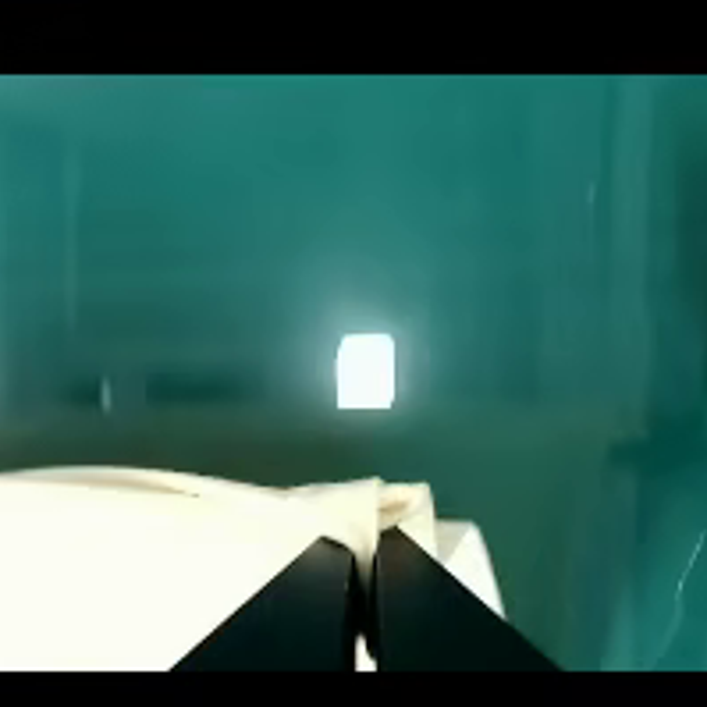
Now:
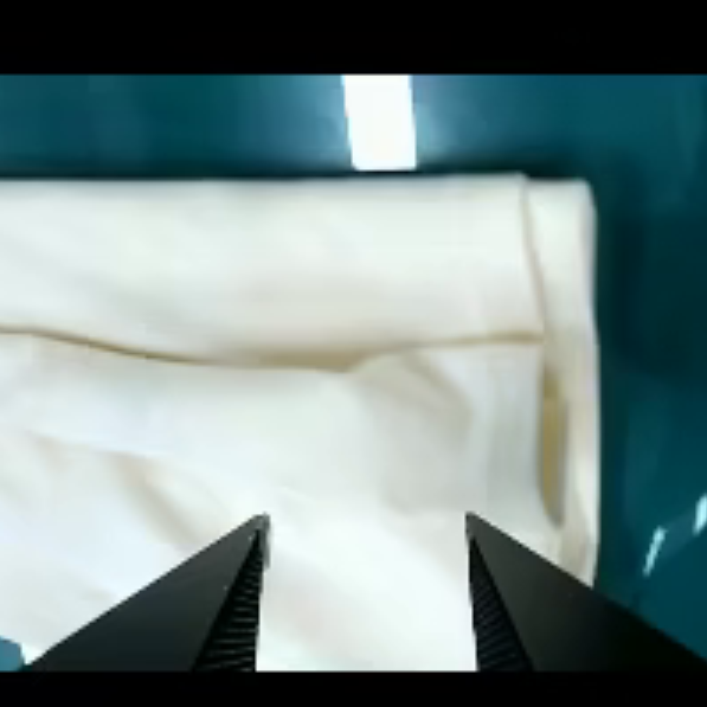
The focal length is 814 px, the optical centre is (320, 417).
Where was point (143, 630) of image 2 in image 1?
on the gripper
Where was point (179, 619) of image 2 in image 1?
on the gripper
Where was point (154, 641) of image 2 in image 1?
on the gripper
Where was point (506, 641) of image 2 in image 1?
on the gripper
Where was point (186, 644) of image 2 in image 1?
on the gripper
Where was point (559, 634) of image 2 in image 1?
on the gripper
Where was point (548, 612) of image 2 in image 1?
on the gripper
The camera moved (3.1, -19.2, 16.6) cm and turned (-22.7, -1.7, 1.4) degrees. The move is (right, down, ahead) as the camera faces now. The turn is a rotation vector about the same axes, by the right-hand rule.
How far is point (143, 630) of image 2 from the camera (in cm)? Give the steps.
Match in image 1: it moves with the camera, so can't triangulate
Depth: about 11.5 cm
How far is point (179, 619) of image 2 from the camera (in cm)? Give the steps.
Match in image 1: it moves with the camera, so can't triangulate
Depth: about 11.8 cm
